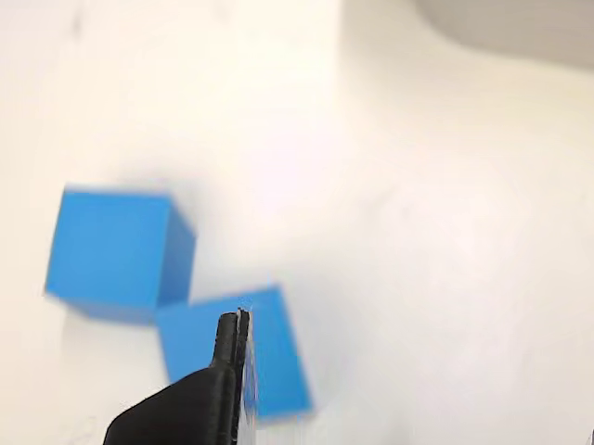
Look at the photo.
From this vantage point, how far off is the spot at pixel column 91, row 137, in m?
It's 0.309 m away.

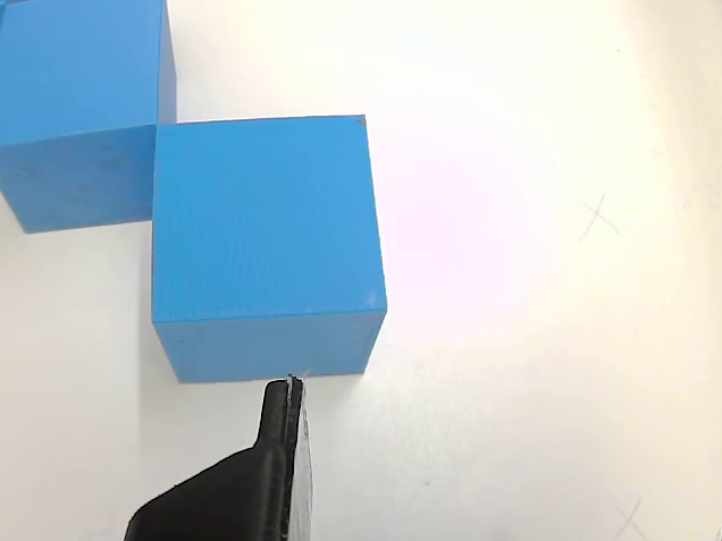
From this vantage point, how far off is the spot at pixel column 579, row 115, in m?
It's 0.261 m away.

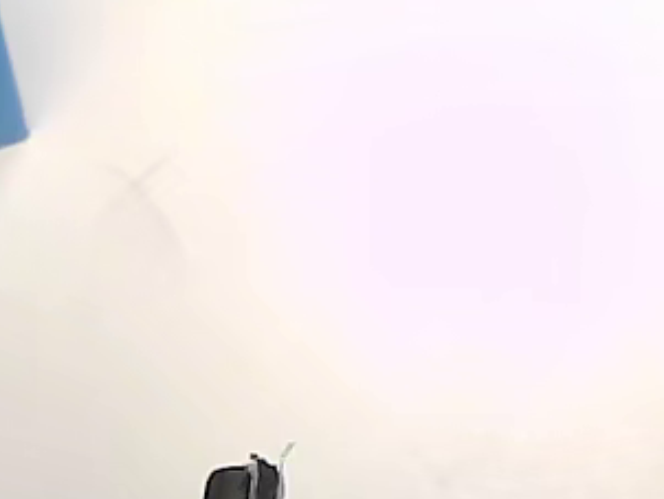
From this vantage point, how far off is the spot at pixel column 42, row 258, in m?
It's 0.243 m away.

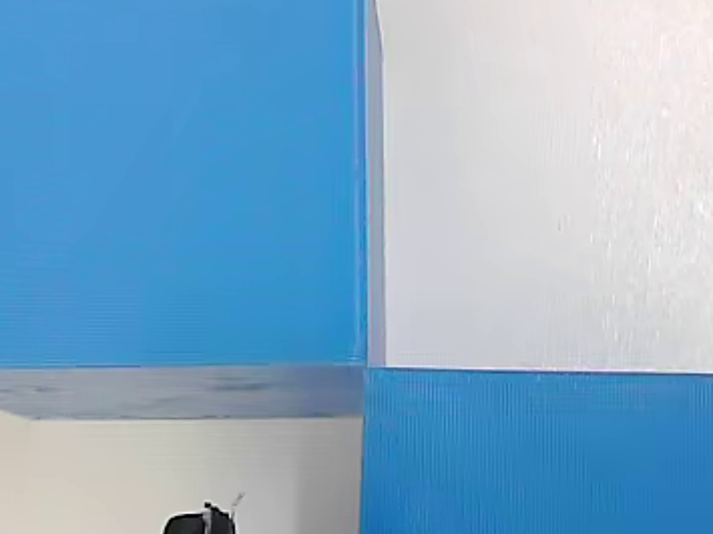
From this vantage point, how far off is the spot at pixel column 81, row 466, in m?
It's 0.183 m away.

